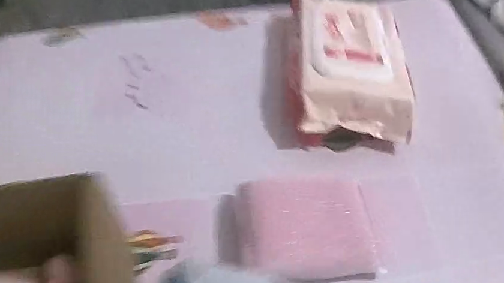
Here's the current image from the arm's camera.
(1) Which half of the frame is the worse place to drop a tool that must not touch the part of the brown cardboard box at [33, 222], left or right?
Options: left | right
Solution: left
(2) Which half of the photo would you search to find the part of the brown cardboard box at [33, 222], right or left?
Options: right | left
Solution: left
